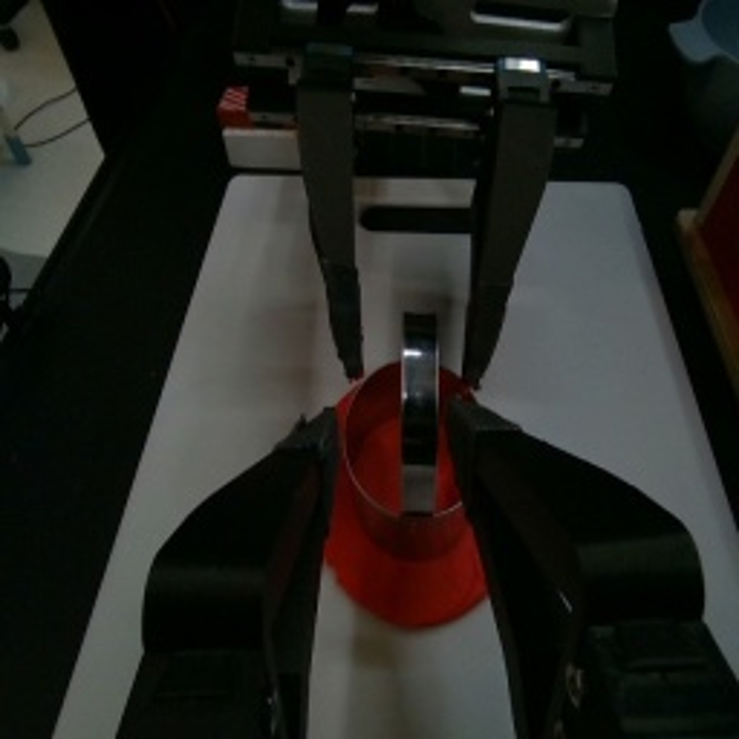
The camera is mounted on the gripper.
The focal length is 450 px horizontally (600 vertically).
Input: the dough located at (402, 567) further than 300 mm from cam
(yes/no)
Output: no
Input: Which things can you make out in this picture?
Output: I can see dark gripper fingers, a round metal ring with a strap handle, a flat red piece of something soft-looking, a white board and part of a blue container.
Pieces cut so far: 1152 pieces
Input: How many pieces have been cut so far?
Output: So far, 1152 pieces have been cut.
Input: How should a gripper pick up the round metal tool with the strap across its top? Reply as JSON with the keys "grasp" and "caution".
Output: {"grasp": "close the fingers on the strap across the top and lift straight up", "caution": "avoid squeezing the thin metal ring, which could bend"}
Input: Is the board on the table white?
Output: Yes, it's white.
Input: What depth does the camera see the point at (206, 650) at? Roughly is fine. Reply in plain English.
Output: It's roughly 70 mm from the lens.
Input: Estimate depth: the handle located at (414, 391). Roughly is fine. Reply in plain English.
Output: 156 mm from the camera.
